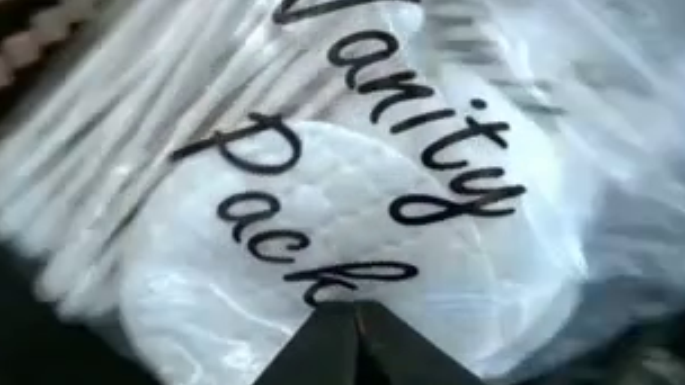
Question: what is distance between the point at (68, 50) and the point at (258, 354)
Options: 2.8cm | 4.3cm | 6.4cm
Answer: 6.4cm

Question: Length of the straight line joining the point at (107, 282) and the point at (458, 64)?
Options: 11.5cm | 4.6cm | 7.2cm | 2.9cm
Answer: 7.2cm

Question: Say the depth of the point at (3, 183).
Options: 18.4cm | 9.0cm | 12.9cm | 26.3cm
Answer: 12.9cm

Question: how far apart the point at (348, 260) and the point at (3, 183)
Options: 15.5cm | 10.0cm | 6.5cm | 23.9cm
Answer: 6.5cm

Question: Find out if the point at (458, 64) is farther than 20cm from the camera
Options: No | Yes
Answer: No

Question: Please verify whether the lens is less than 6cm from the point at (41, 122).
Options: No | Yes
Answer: No

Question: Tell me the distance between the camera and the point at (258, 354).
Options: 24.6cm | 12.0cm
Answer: 12.0cm

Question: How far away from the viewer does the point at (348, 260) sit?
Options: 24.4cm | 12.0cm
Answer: 12.0cm

